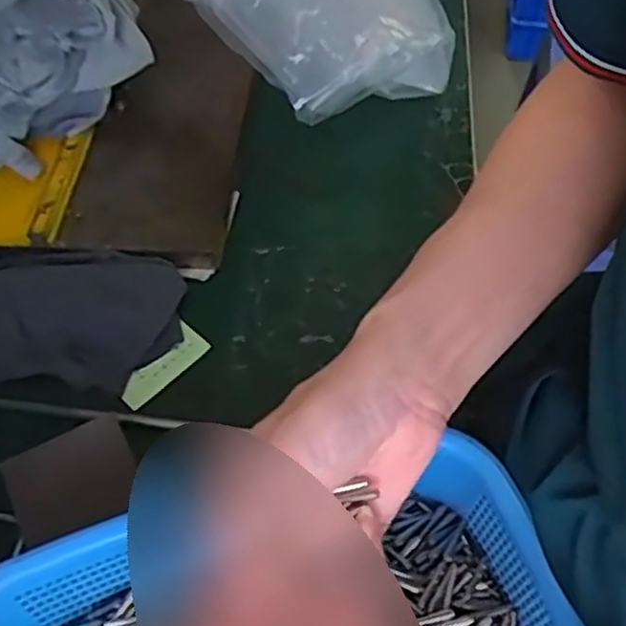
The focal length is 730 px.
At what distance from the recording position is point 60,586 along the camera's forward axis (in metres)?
0.370

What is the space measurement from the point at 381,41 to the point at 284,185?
13.3 centimetres

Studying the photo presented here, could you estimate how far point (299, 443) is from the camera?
10.05 inches

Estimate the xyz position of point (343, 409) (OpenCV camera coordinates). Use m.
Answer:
(0.011, 0.034, 0.257)

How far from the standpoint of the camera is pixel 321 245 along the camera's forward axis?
53.9cm

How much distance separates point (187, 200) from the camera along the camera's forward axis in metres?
0.556

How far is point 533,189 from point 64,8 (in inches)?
15.17

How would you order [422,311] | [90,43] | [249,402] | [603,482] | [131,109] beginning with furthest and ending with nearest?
1. [131,109]
2. [90,43]
3. [249,402]
4. [422,311]
5. [603,482]

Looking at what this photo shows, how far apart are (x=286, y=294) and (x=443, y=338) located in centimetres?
25.1

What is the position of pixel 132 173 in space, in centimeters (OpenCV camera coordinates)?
(-13.6, -10.7, 56.3)

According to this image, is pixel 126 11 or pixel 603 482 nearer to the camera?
pixel 603 482

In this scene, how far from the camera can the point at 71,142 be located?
22.34 inches

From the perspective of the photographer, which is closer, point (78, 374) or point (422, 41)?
point (78, 374)

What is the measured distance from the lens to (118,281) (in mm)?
505

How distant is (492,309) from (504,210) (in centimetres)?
4.1

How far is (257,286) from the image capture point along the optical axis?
0.525m

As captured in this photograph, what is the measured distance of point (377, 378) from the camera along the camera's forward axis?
262 millimetres

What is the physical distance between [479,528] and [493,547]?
1.2cm

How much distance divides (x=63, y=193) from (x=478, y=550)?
375 mm

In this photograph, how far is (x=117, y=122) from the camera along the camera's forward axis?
1.914 feet

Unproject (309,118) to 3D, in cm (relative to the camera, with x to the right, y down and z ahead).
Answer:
(-0.2, -15.4, 57.4)

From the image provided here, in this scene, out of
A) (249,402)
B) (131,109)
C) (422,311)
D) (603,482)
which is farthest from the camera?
(131,109)

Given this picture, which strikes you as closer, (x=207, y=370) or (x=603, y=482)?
(x=603, y=482)
